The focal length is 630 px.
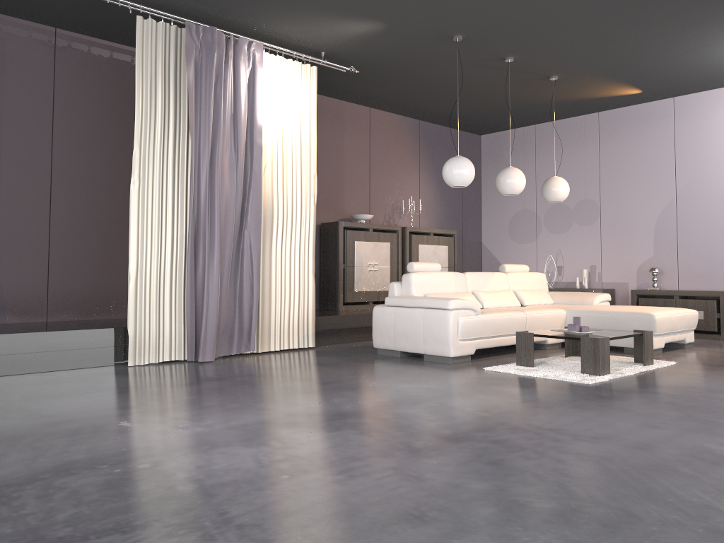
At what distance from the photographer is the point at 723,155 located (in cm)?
752

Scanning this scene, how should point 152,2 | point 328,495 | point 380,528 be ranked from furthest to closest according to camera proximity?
point 152,2, point 328,495, point 380,528

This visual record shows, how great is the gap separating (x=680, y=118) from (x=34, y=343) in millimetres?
7580

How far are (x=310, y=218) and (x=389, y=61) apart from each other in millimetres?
1910

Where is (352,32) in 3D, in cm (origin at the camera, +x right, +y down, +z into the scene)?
(-9, -195, 586)

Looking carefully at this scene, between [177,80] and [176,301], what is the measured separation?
6.16 ft

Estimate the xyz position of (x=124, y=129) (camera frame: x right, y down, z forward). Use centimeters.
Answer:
(-235, -109, 618)

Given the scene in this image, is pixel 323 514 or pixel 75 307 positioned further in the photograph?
pixel 75 307

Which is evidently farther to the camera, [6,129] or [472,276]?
[472,276]

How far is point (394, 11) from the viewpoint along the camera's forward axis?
5.41m

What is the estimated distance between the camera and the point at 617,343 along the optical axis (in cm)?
593

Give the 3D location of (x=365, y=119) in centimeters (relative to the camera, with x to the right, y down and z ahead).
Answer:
(4, -162, 842)

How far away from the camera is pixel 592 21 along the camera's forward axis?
5605 mm

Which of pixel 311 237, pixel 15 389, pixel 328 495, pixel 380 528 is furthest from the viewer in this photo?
pixel 311 237

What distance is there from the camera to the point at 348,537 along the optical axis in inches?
68.4

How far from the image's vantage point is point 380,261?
7937 millimetres

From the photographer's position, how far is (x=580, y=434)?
288 centimetres

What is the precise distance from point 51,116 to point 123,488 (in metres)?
4.58

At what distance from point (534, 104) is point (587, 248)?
2136mm

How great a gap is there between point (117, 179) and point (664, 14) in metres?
5.24

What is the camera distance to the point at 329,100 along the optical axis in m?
8.00

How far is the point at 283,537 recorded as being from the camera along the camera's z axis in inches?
68.4

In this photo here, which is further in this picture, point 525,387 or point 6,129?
point 6,129
